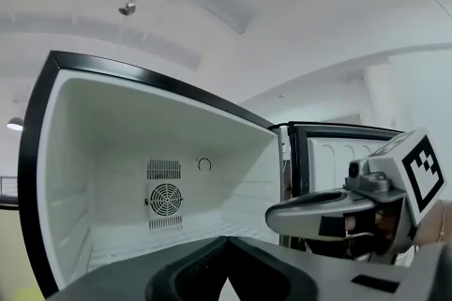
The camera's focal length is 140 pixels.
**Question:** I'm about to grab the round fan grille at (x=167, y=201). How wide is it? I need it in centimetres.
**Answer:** The width of the round fan grille at (x=167, y=201) is 8.7cm.

